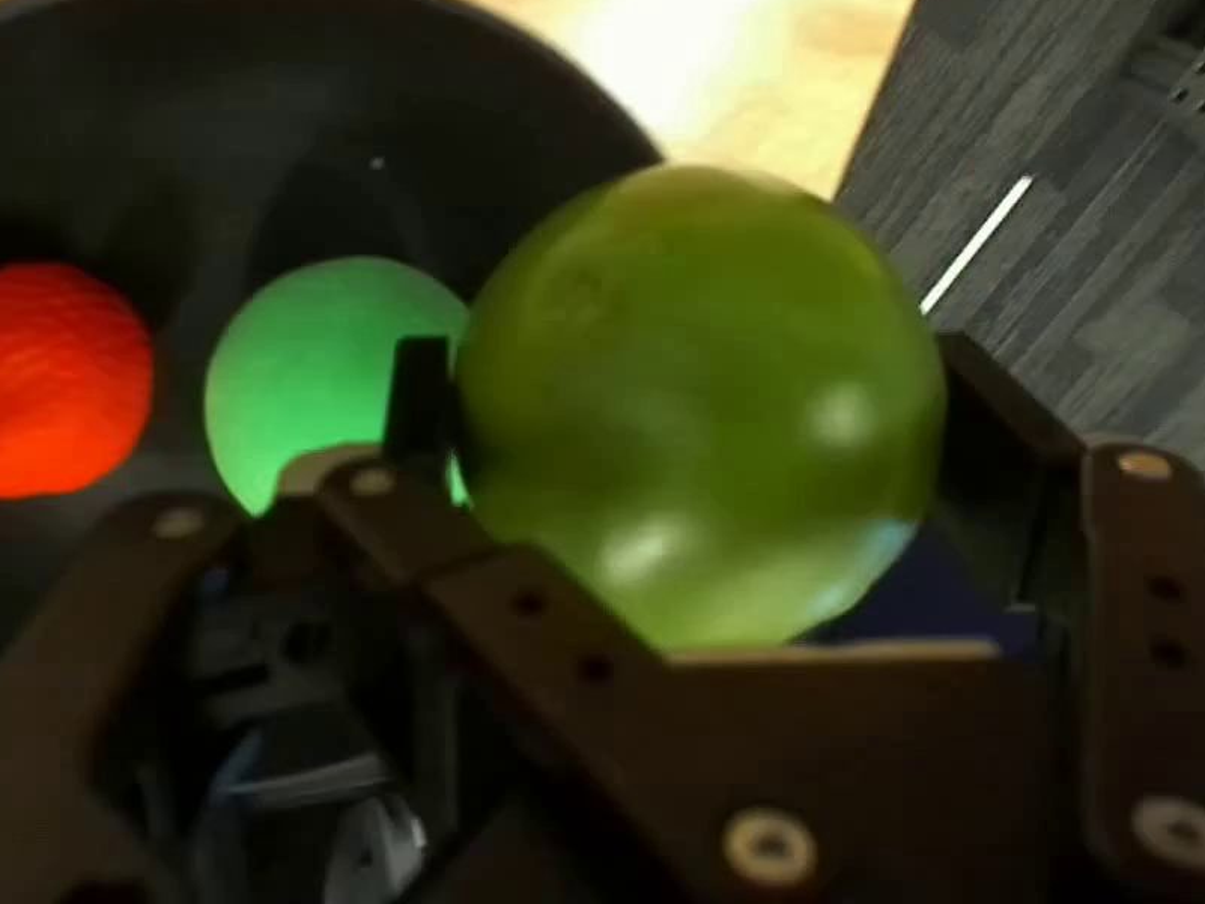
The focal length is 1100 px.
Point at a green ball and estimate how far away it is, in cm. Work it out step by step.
Location: (701, 375)
Opposite edges: (505, 262), (907, 540)
Size in pixels = sqrt((907 - 505)^2 + (540 - 262)^2) = 489 px
Physical size: about 6.2 cm
Depth = focal length * physical size / size in pixels = 1100 * 6.2 / 489 = 13.9 cm
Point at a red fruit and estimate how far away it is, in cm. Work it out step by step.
Location: (26, 360)
Opposite edges: (27, 263), (27, 497)
Size in pixels = 497 - 263 = 234 px
Physical size: about 4.3 cm
Depth = focal length * physical size / size in pixels = 1100 * 4.3 / 234 = 20.2 cm
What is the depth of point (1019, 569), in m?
0.133
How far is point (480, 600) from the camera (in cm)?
9.0
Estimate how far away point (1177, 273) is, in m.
1.410
